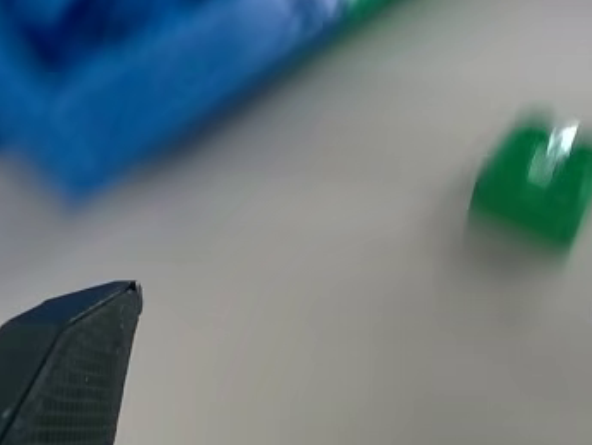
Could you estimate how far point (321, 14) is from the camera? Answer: 23.3 cm
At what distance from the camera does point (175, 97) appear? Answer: 20.1 cm
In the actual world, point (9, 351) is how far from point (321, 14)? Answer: 18.6 cm
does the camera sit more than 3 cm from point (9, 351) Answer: Yes
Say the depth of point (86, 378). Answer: 7.9 cm
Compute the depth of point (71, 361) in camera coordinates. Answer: 7.5 cm
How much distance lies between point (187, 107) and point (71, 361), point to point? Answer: 13.8 cm
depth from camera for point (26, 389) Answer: 6.6 cm
